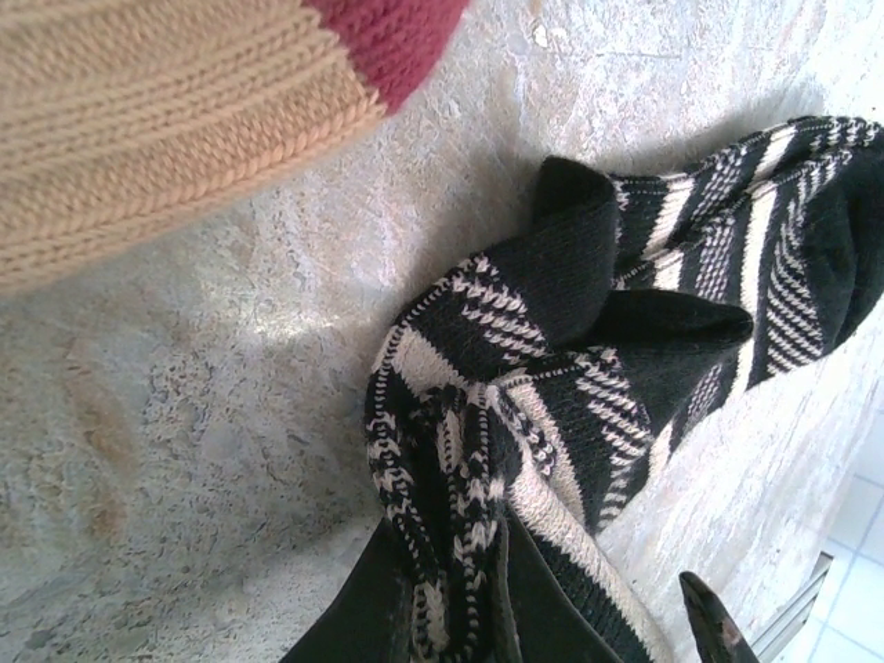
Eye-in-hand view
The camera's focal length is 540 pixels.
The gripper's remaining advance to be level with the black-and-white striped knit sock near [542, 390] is 1.7 centimetres.
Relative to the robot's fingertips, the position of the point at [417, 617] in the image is lower.
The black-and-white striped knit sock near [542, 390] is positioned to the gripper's right.
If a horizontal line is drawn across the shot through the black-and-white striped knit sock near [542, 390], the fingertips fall below it.
